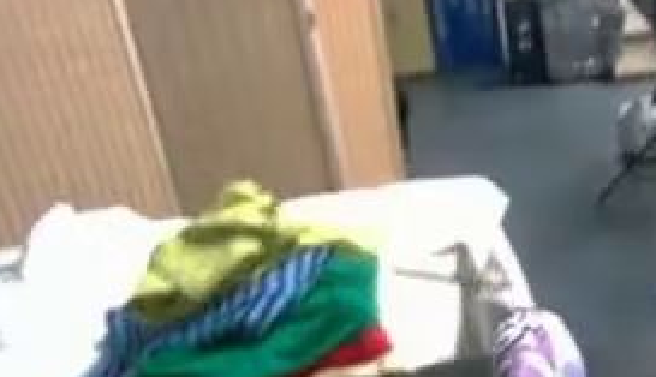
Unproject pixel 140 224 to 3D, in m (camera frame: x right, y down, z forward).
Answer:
(-0.242, 0.050, 1.129)

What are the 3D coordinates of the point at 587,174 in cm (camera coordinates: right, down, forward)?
(125.5, -7.4, 368.4)

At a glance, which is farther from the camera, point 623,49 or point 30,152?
point 623,49

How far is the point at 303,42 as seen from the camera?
6.891 feet

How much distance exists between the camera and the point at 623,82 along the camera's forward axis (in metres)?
5.578

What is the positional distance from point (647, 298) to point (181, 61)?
1.526m

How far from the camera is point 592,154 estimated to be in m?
3.974

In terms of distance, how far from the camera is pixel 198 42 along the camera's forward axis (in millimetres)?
2195

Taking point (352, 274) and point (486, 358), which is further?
point (352, 274)

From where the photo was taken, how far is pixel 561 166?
3908 millimetres

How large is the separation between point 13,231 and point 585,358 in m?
1.872

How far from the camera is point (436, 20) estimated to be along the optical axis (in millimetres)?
7661

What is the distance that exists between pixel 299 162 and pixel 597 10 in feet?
13.870

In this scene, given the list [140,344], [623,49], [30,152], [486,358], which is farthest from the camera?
[623,49]

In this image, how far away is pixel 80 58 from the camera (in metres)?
2.190

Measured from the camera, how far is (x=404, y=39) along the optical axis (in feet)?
25.631

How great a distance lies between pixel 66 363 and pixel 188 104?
4.756 feet

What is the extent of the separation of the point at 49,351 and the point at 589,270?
2.118 m

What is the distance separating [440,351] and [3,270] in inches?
31.05

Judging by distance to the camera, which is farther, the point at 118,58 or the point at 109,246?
the point at 118,58

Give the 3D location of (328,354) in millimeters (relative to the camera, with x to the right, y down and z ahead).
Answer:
(2, 140, 674)

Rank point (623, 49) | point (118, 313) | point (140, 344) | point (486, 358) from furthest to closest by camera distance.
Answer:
point (623, 49) > point (118, 313) > point (140, 344) > point (486, 358)

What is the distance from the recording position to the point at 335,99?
91.75 inches
